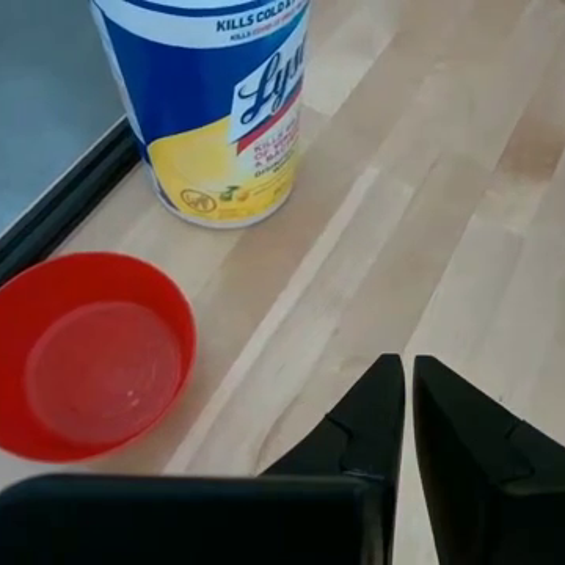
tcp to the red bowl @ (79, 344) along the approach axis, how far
Roughly 18.9cm.
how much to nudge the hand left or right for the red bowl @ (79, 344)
It's 18.6cm to the left.
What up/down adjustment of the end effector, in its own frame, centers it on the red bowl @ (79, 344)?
Move 8.6cm down.
